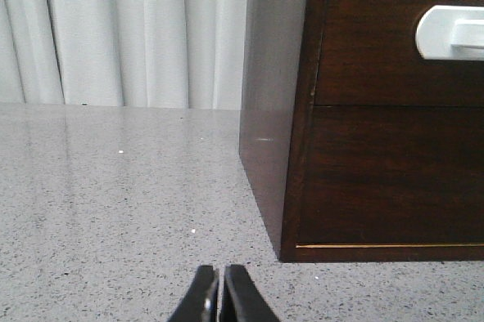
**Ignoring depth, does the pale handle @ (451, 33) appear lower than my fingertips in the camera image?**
no

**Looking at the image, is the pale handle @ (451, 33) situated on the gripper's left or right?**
right

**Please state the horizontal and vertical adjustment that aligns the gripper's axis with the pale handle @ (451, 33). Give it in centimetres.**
right 13.3, then up 6.8

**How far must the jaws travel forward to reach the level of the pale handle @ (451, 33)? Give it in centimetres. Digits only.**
14.8

